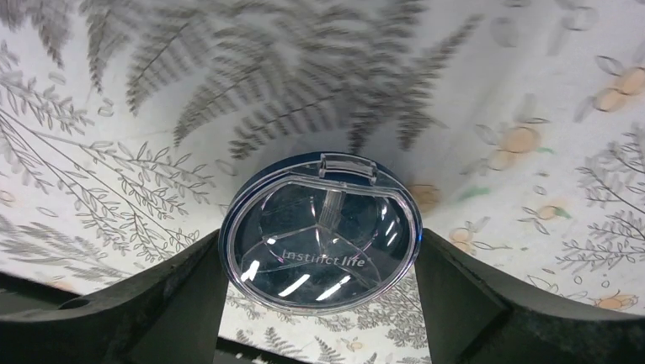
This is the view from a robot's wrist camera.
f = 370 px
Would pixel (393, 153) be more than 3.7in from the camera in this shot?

Yes.

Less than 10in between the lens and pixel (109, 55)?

Yes.

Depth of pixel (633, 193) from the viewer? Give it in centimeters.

14.5cm.

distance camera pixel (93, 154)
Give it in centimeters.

14.1cm.

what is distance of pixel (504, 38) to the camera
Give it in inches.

4.3in.

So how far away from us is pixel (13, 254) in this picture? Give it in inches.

7.1in.

